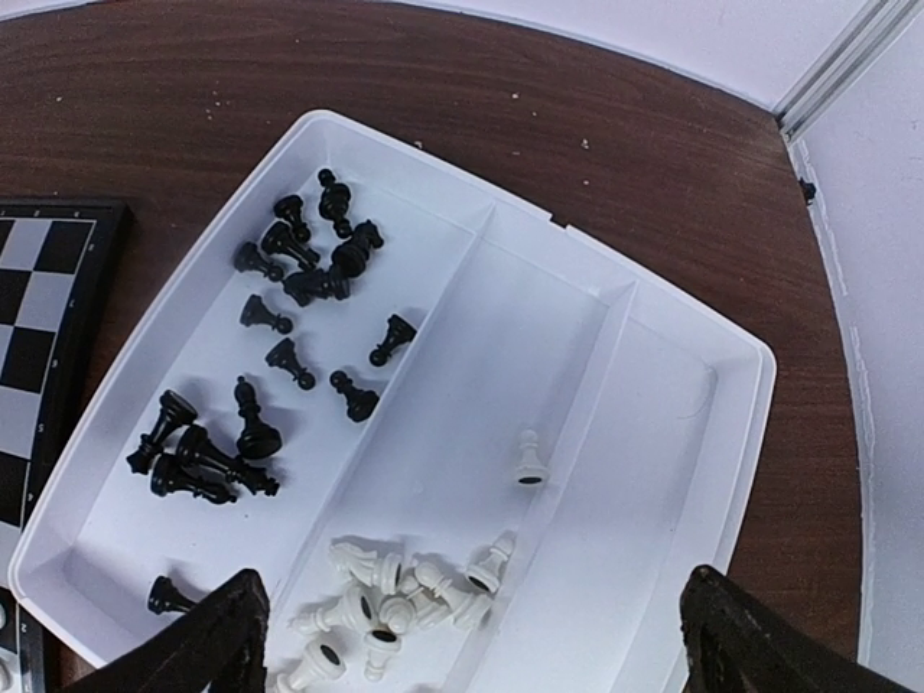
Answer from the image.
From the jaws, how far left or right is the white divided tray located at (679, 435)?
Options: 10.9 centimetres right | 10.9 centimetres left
10.9 centimetres right
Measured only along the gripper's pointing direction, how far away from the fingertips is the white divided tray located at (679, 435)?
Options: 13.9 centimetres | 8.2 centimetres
13.9 centimetres
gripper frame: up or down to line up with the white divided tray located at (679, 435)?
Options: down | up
down
